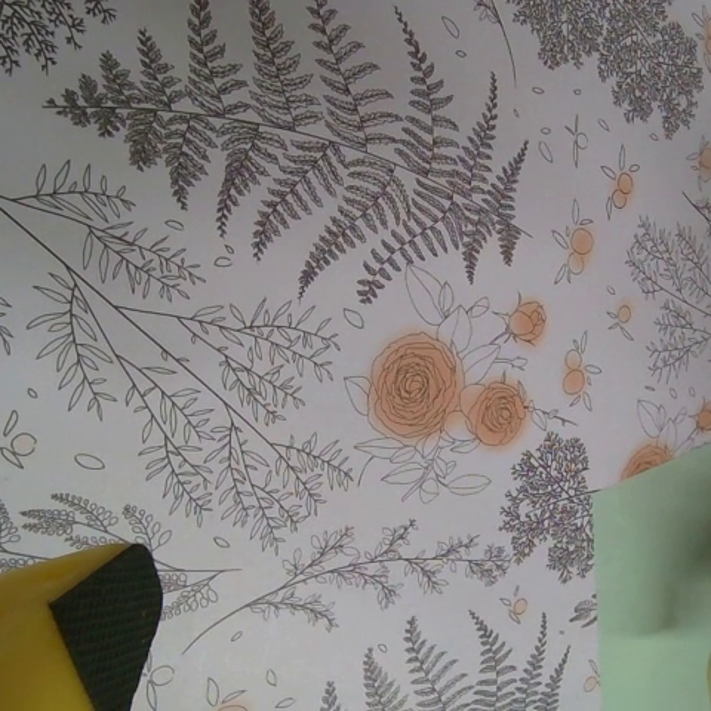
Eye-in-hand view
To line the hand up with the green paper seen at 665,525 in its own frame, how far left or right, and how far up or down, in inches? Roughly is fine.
5 inches to the right; 6 inches down
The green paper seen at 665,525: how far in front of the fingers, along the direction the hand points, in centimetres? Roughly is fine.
about 16 centimetres
